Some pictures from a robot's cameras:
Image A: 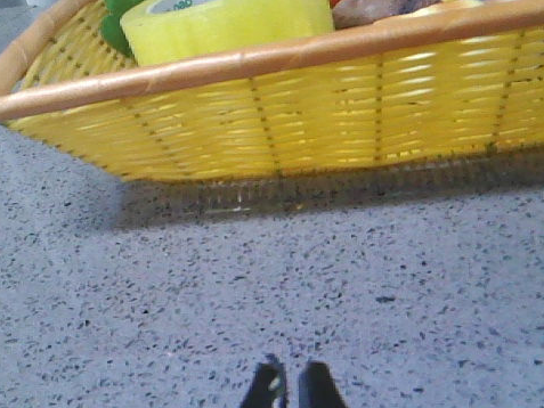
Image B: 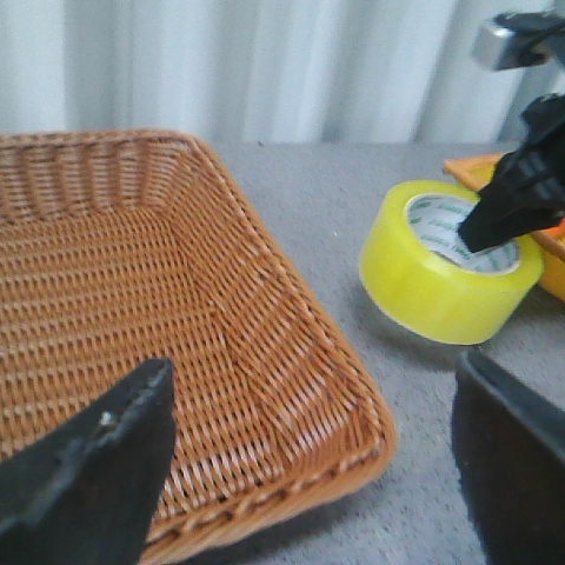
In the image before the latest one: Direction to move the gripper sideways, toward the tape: left.
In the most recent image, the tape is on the right.
